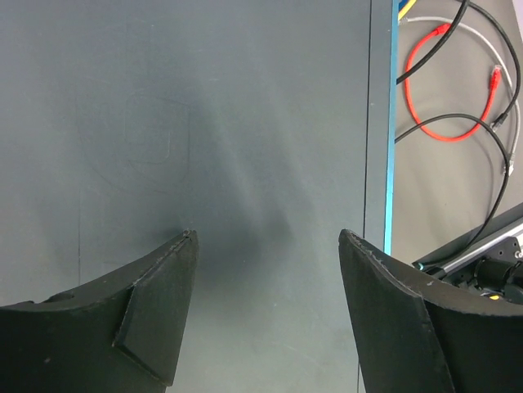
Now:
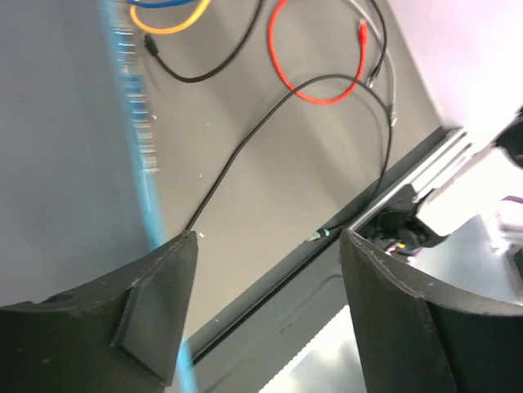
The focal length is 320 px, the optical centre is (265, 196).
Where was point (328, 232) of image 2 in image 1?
[422, 267]
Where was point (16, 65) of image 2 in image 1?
[328, 70]
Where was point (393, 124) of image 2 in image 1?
[509, 173]
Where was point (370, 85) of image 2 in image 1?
[493, 130]
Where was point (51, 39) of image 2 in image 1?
[353, 53]
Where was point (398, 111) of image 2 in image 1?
[515, 162]
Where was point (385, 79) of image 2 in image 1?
[508, 127]
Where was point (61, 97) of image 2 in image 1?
[350, 101]
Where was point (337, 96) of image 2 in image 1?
[458, 135]
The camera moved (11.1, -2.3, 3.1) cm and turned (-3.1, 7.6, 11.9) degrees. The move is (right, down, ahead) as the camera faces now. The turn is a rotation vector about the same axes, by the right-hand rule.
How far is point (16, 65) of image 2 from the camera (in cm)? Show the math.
In image 1: (328, 70)
Lens distortion: small
With the camera's turn undone = (328, 70) rotated by (3.1, -7.6, -11.9) degrees = (257, 45)
Shift in x = 257 - 16 = 241 px
Pixels from centre = 257 - 265 = -8 px
Depth = (focal length · move right - pixels from centre · move ahead) / shift = (320 · 11.1 - (-8) · 3.1) / 241 = (3552 - (-24.8)) / 241 = 3576.8 / 241 = 14.8 cm
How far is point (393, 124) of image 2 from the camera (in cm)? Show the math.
In image 1: (509, 173)
Lens distortion: small
With the camera's turn undone = (509, 173) rotated by (3.1, -7.6, -11.9) degrees = (439, 116)
Shift in x = 439 - 393 = 46 px
Pixels from centre = 439 - 265 = 174 px
Depth = (focal length · move right - pixels from centre · move ahead) / shift = (320 · 11.1 - 174 · 3.1) / 46 = (3552 - 539.4) / 46 = 3012.6 / 46 = 65.5 cm
